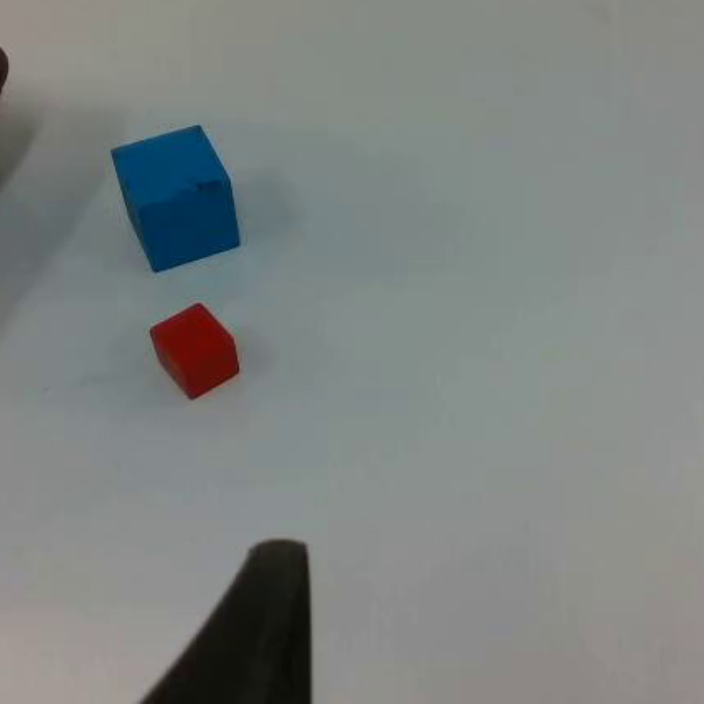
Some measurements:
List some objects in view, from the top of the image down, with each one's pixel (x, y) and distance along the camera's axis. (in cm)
1. blue cube: [177, 193], 49.6 cm
2. red cube: [192, 345], 46.5 cm

